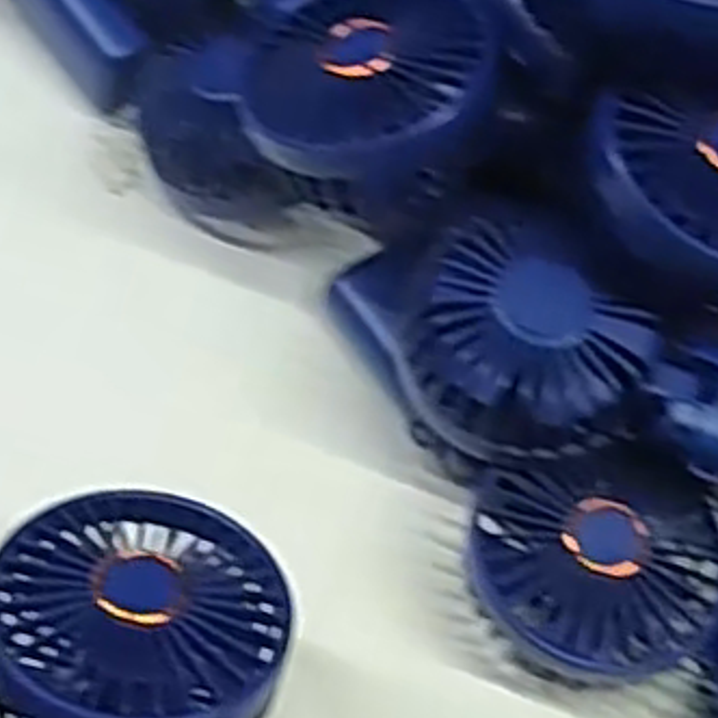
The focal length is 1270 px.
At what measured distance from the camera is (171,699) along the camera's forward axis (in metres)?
0.330

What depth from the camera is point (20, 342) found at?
1.611ft

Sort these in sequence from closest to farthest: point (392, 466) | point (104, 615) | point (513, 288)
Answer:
point (104, 615), point (513, 288), point (392, 466)

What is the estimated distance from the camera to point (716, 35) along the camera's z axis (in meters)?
0.403

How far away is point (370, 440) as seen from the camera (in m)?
0.482

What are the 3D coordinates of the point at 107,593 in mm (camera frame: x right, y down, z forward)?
(-70, 65, 348)

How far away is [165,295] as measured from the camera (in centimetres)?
50.8

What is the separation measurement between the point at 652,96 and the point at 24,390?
25.0 cm

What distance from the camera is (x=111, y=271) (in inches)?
20.17

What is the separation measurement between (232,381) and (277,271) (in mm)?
53

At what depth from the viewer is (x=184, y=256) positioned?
516 millimetres

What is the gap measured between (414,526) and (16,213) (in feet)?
0.701

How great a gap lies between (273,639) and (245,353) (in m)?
0.164

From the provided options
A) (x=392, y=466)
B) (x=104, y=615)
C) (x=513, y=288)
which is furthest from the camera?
(x=392, y=466)

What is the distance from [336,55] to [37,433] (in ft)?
0.582

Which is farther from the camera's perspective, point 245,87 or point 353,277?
point 353,277

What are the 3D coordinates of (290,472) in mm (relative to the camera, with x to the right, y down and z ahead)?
(-26, 42, 476)

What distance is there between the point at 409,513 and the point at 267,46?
0.582 feet

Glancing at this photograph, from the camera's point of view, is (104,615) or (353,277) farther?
(353,277)

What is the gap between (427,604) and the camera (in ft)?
1.509

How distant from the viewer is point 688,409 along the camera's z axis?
0.425 meters

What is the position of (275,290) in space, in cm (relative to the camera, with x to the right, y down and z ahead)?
(-3.4, -2.7, 51.0)
